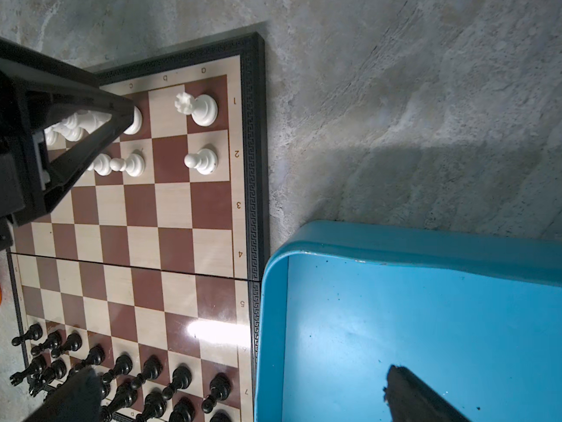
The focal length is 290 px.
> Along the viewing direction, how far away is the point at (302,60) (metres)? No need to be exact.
0.18 m
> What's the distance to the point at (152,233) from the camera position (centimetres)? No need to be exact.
21 cm
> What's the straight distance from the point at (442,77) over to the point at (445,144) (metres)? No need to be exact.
0.03 m
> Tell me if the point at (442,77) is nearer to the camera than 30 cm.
yep
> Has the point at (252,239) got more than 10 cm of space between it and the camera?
yep
